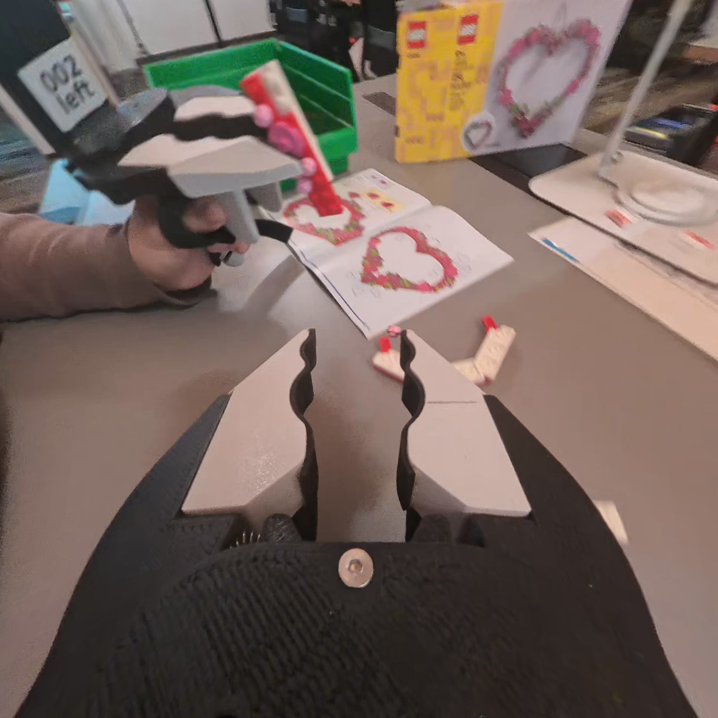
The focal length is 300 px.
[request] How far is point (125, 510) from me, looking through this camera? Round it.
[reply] 6 cm
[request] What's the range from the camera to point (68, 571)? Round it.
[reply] 17 cm
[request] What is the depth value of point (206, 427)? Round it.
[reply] 8 cm
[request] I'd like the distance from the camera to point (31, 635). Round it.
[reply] 15 cm
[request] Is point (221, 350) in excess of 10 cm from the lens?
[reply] yes
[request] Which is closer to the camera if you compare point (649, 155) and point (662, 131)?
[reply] point (649, 155)
